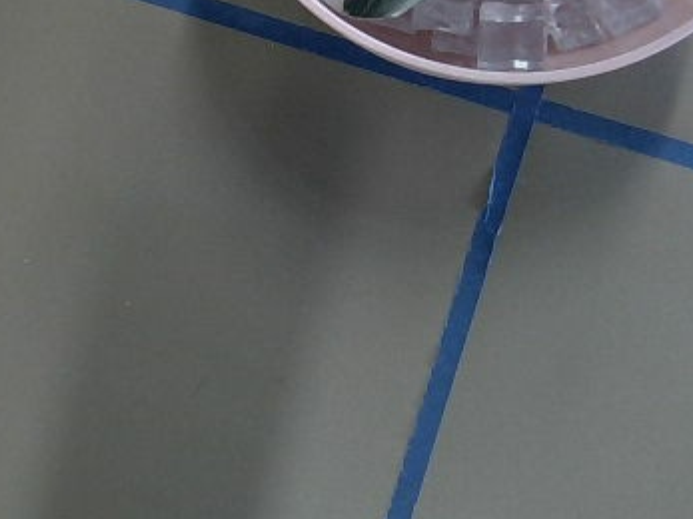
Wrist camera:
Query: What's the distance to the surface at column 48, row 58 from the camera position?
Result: Approximately 15.2 inches
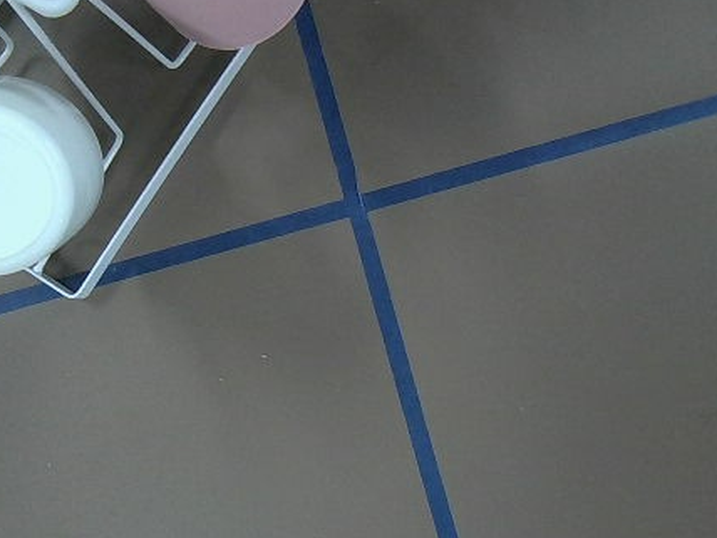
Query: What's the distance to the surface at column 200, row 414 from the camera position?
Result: Approximately 15.9 inches
